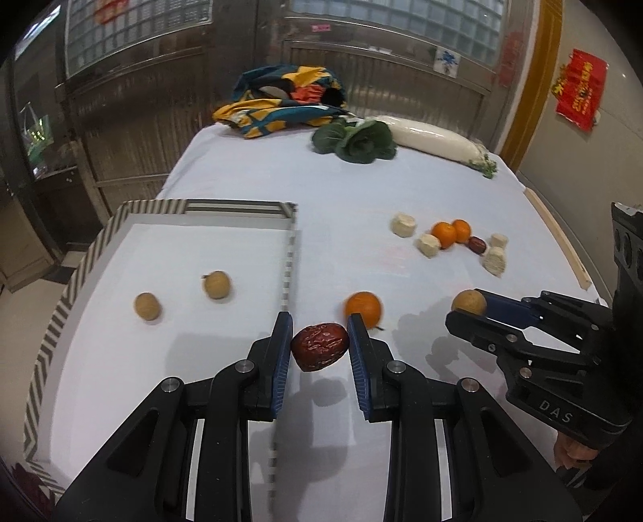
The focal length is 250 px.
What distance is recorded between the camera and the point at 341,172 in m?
0.376

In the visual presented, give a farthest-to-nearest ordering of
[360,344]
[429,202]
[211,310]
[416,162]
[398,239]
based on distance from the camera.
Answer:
[416,162] → [429,202] → [398,239] → [211,310] → [360,344]

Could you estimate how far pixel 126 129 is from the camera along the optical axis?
1.856 ft

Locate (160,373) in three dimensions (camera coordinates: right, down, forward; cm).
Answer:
(-12.5, 8.8, 15.2)

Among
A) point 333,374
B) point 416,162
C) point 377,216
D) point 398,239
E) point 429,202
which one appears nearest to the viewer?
point 333,374

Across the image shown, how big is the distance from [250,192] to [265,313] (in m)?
0.186

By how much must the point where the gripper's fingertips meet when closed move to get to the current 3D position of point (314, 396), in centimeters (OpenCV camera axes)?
(-0.3, 6.3, 3.2)

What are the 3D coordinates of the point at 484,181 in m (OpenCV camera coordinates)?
(0.380, -0.184, 0.453)

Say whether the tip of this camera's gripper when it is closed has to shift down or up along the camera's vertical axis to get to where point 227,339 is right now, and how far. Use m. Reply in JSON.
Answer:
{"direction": "down", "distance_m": 0.027}

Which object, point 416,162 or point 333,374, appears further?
point 416,162

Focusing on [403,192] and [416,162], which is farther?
[416,162]

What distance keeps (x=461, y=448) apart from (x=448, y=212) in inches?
14.16

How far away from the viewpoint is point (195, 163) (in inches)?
14.63

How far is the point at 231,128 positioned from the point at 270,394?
0.538 m

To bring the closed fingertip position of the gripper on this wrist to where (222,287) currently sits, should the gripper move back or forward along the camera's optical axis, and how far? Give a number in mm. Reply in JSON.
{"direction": "forward", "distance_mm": 68}

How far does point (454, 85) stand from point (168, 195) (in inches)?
31.12

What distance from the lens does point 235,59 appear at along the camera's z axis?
0.471 metres

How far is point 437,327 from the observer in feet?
0.686

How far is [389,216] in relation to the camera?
312mm

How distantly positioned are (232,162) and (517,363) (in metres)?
0.439

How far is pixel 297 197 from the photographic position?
32.0cm

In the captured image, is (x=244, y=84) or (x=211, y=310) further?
(x=244, y=84)

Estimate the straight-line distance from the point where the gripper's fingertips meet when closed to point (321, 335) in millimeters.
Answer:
20

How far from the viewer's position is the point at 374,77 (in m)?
0.533

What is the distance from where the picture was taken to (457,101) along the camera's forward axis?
0.557 meters

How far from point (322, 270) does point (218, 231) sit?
0.409ft

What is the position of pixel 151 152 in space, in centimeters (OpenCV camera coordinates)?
(-58.4, -38.3, 65.6)
